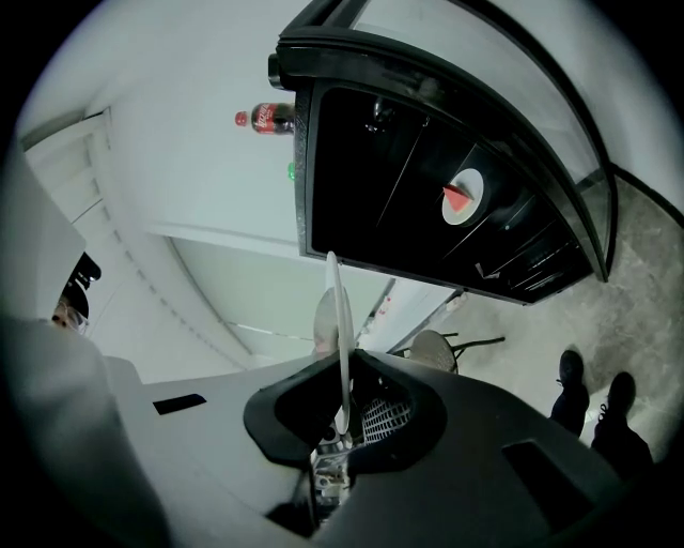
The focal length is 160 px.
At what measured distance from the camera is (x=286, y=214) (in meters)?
0.711

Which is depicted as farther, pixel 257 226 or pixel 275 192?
pixel 257 226

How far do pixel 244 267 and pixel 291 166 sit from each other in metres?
1.060

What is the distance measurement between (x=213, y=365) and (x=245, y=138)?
11.944 feet

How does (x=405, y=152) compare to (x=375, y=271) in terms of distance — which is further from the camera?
(x=375, y=271)

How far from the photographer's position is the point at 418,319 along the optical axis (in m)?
1.296

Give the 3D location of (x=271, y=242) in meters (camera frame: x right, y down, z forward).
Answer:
(-0.422, -0.170, 0.820)

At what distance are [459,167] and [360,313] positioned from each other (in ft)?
4.782

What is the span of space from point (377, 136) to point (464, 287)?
468 mm

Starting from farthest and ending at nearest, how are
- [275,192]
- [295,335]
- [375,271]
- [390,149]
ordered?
1. [295,335]
2. [275,192]
3. [375,271]
4. [390,149]

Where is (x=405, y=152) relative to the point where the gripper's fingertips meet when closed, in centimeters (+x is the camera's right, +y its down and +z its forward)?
(10.2, -25.8, 12.2)

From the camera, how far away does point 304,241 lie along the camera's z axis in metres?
0.355

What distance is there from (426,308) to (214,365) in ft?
12.160

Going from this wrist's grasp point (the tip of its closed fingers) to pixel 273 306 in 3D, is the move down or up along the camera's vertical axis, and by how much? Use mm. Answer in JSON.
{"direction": "down", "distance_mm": 295}

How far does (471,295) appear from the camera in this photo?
94.9 centimetres

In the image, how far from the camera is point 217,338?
2265 millimetres

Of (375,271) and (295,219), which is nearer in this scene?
(375,271)

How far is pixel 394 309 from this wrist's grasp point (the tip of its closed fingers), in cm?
129.1

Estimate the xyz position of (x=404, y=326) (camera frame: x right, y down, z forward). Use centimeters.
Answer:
(50.2, 48.8, 139.5)

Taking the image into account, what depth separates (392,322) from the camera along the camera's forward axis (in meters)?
1.347

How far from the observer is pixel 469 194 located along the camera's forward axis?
12.33 inches

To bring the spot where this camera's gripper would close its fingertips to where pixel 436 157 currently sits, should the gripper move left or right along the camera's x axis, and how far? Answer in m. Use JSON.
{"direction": "right", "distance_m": 0.245}

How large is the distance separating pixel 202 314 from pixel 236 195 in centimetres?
217.0

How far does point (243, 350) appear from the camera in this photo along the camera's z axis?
3.077 meters

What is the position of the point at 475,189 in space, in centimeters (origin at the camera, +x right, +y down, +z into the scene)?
(29.3, -19.5, 29.5)

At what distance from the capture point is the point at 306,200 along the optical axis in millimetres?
257

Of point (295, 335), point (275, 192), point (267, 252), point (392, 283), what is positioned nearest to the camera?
point (275, 192)
